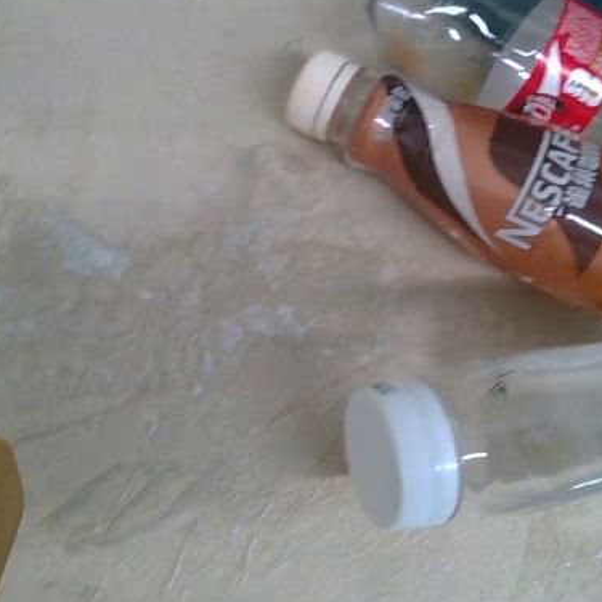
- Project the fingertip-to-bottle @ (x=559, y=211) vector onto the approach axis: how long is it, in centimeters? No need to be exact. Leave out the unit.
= 12
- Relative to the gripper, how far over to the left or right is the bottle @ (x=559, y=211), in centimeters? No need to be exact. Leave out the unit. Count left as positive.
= -8
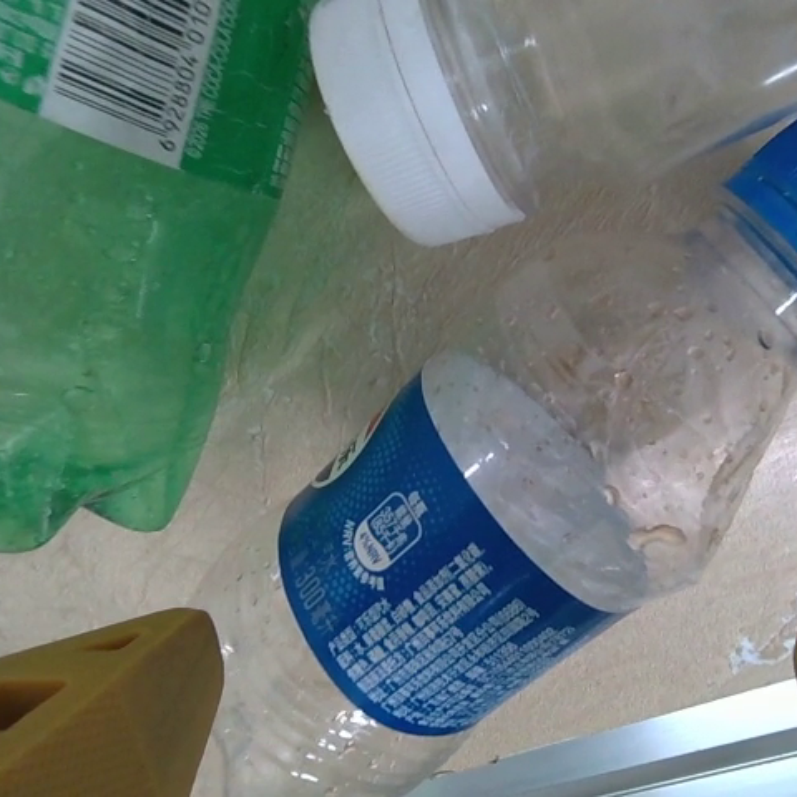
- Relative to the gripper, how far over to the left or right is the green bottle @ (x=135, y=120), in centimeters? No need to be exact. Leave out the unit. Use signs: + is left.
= +5
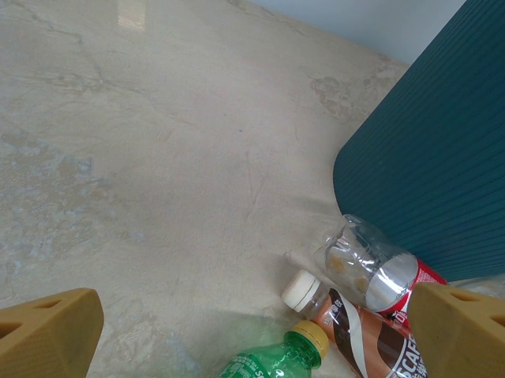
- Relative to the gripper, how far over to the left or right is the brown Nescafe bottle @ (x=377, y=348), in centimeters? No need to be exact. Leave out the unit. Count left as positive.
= -9
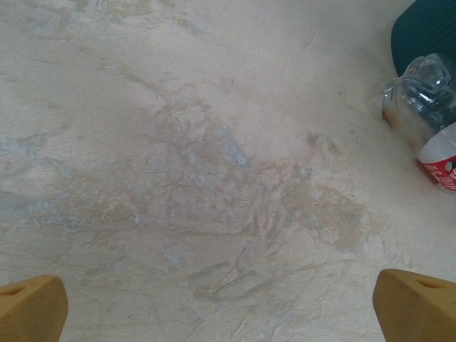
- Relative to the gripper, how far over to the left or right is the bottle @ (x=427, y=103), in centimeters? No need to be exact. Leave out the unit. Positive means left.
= -16
